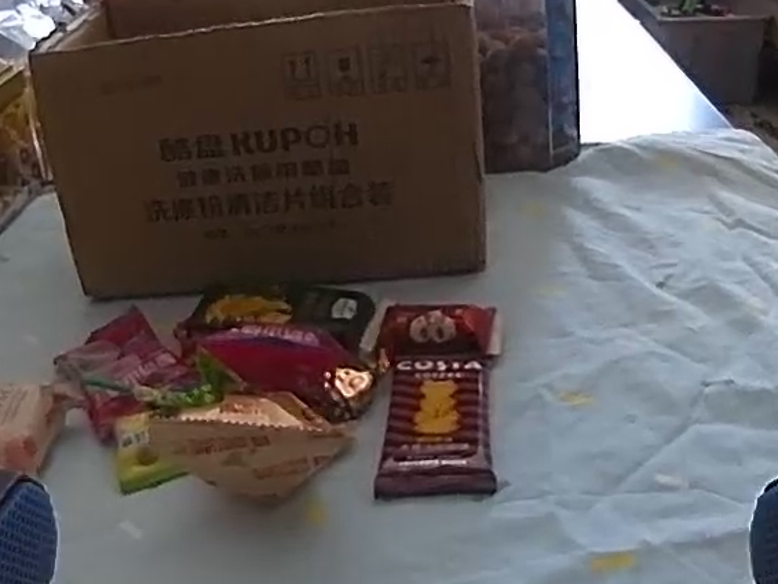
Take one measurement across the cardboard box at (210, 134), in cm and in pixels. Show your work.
True size ≈ 22.7 cm
Edge pixels: (46, 147), (479, 114)
Size in pixels = sqrt((479 - 46)^2 + (147 - 114)^2) = 434 px
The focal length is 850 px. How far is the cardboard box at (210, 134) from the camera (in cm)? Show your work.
Depth = focal length * true size / size in pixels = 850 * 22.7 / 434 = 44.5 cm
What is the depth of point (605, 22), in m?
0.978
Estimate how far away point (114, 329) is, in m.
0.416
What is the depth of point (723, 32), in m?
1.737
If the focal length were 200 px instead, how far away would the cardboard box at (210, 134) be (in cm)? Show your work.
Depth = focal length * true size / size in pixels = 200 * 22.7 / 434 = 10.5 cm
